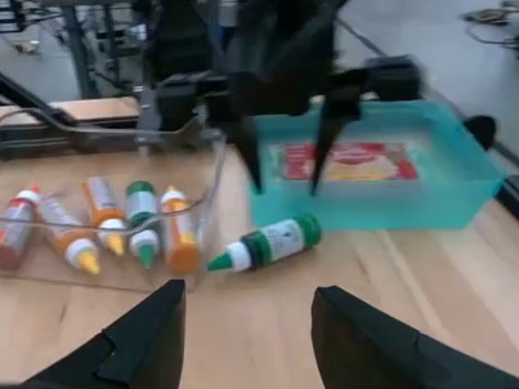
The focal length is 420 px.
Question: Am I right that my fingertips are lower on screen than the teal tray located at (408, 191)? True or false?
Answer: True.

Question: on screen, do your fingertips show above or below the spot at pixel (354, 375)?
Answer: Above.

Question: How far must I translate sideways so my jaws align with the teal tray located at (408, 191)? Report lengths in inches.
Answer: Right by 7.2 in.

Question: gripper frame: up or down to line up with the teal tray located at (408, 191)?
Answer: Down.

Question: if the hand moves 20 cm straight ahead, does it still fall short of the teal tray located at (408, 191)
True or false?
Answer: True.

